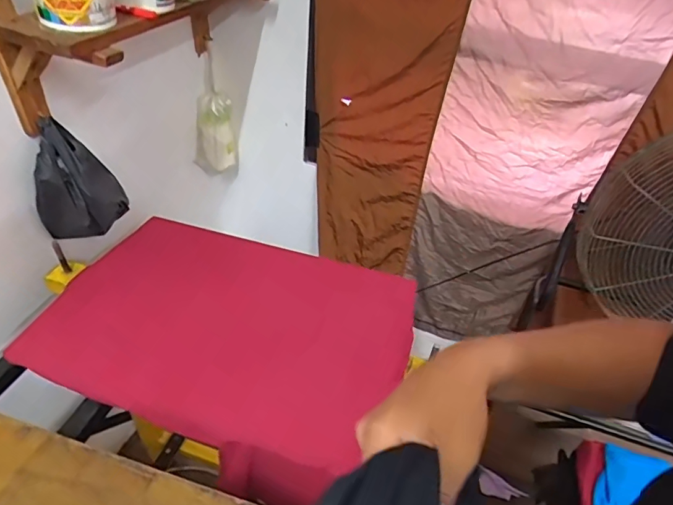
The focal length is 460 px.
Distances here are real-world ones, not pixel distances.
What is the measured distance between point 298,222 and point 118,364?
913 mm

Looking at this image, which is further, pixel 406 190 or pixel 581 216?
pixel 406 190

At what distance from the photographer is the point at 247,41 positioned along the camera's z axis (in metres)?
1.245

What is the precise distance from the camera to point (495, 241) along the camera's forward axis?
1.331 meters

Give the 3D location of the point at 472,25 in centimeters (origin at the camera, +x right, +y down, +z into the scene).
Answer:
(29.8, -49.8, 99.3)

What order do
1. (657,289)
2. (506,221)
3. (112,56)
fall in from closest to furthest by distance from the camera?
(112,56)
(657,289)
(506,221)

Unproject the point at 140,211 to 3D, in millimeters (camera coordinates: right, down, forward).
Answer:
(-608, -125, 1444)

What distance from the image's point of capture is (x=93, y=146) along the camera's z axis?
4.335 feet

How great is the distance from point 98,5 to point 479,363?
0.733 metres

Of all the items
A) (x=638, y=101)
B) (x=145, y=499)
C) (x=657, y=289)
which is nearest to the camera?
(x=145, y=499)

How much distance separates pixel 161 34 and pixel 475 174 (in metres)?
0.907

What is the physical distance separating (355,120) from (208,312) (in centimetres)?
72.3

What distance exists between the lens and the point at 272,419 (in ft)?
2.340

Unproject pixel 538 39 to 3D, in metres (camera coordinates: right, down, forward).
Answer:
(0.438, -0.462, 0.978)

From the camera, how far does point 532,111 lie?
1093 mm

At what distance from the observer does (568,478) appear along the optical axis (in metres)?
1.067

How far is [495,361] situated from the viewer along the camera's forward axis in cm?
35.7

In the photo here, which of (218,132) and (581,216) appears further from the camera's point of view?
(218,132)

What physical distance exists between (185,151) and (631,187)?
1166mm

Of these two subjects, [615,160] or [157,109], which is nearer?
[615,160]

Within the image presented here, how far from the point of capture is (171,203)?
4.832 ft

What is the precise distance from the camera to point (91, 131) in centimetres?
130.3

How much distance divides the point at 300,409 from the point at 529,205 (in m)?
0.868
